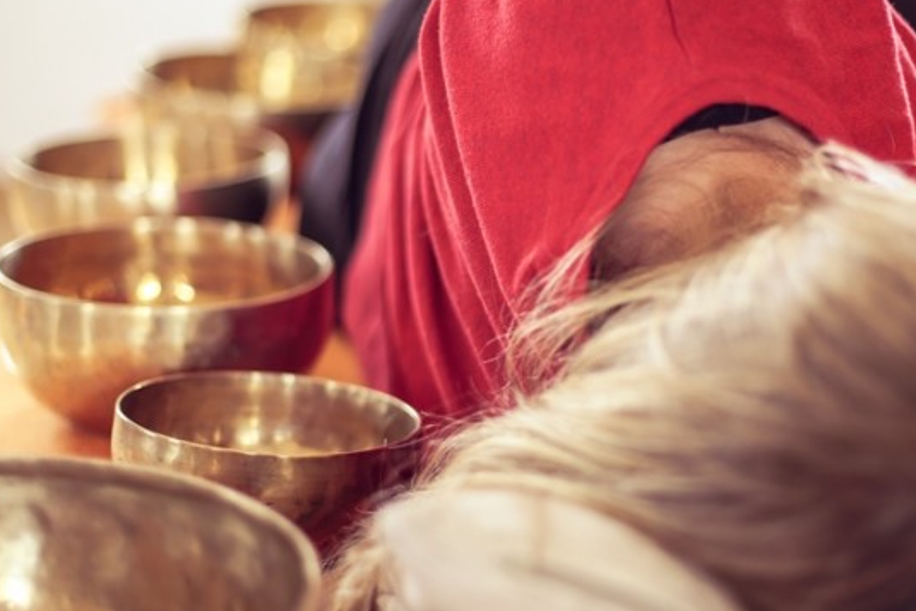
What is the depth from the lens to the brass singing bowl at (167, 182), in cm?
218.2
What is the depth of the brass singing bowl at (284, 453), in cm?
178.2
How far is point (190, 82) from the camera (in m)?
2.460
